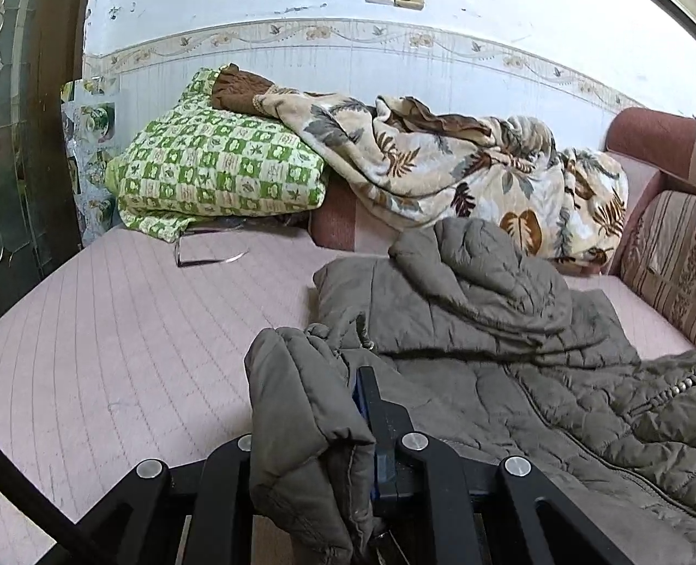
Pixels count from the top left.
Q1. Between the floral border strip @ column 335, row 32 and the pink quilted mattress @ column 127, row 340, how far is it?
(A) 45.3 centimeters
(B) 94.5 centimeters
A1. (B) 94.5 centimeters

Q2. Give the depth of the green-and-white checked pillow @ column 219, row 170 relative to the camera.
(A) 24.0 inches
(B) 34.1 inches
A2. (A) 24.0 inches

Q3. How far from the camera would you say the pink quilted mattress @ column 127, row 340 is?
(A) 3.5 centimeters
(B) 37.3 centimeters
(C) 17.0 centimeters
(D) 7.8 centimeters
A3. (B) 37.3 centimeters

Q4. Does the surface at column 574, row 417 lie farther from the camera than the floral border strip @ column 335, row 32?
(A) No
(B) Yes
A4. (A) No

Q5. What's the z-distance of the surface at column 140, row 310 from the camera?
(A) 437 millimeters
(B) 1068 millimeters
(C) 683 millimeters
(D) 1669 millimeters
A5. (A) 437 millimeters

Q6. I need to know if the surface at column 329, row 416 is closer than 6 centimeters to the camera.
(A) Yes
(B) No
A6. (B) No

